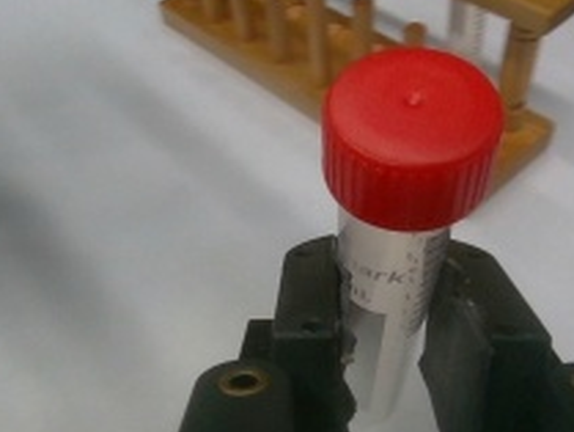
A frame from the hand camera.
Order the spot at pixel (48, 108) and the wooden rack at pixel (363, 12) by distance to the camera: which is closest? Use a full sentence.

Out of the spot at pixel (48, 108) and the wooden rack at pixel (363, 12), closest to the camera is the wooden rack at pixel (363, 12).

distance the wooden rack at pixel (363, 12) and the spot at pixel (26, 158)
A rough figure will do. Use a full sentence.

A string stretched from the wooden rack at pixel (363, 12) to the spot at pixel (26, 158) would measure 7 inches.

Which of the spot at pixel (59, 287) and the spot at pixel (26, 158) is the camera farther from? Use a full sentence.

Of the spot at pixel (59, 287) and the spot at pixel (26, 158), the camera is farther from the spot at pixel (26, 158).

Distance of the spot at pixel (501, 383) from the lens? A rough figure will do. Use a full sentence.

Measured from the camera, the spot at pixel (501, 383) is 3 inches away.

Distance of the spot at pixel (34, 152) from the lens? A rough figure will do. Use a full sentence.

From the lens, the spot at pixel (34, 152) is about 13 inches away.

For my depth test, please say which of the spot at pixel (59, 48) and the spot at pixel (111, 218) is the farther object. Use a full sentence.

As for the spot at pixel (59, 48) and the spot at pixel (111, 218), the farther away is the spot at pixel (59, 48).

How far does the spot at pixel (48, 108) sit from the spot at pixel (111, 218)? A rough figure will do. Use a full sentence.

The real-world distance between the spot at pixel (111, 218) and the spot at pixel (48, 108) is approximately 4 inches.

